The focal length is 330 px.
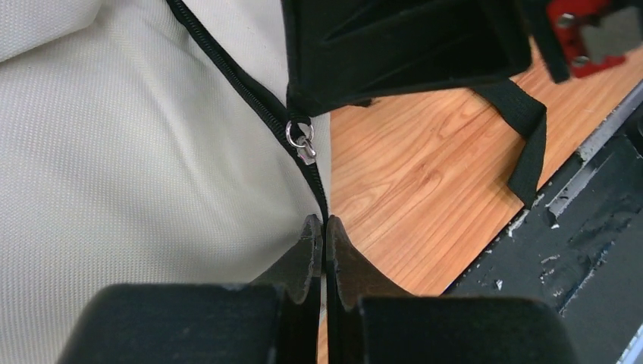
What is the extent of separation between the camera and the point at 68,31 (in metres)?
0.127

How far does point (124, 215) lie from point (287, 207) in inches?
2.64

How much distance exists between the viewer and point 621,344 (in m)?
0.221

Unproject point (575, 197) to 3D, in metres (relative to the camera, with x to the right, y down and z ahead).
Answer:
(0.178, 0.009, 0.233)

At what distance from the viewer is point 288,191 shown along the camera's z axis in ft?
0.508

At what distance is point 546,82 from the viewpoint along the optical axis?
0.244m

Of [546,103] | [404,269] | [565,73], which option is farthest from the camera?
[546,103]

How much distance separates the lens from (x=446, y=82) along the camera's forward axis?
85 mm

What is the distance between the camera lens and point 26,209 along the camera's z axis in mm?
116

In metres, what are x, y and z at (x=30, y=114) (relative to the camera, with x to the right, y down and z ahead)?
(-0.109, -0.026, 0.119)

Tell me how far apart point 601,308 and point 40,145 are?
0.326m

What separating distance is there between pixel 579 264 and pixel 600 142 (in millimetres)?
97

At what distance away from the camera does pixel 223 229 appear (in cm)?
14.4

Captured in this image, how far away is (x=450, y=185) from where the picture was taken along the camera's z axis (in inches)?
8.26

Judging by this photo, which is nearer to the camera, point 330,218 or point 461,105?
point 330,218

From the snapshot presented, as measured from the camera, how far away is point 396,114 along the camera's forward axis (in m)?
0.207

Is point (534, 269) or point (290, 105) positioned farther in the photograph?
point (534, 269)

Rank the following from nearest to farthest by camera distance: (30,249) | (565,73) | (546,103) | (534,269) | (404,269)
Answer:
(565,73)
(30,249)
(404,269)
(534,269)
(546,103)

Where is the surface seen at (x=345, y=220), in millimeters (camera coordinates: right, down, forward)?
(10, 20, 189)

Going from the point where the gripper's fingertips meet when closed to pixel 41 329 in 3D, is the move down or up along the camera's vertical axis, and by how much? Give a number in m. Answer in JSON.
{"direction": "down", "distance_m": 0.036}

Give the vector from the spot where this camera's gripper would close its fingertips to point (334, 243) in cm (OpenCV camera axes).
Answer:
(0.4, 0.2, -4.0)

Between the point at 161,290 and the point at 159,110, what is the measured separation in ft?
0.417

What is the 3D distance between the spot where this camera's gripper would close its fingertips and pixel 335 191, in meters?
0.043

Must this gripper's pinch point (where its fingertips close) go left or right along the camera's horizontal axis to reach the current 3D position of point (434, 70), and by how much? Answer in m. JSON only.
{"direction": "right", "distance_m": 0.030}

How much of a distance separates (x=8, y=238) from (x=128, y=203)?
3.8 centimetres

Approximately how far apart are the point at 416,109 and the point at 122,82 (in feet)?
0.532
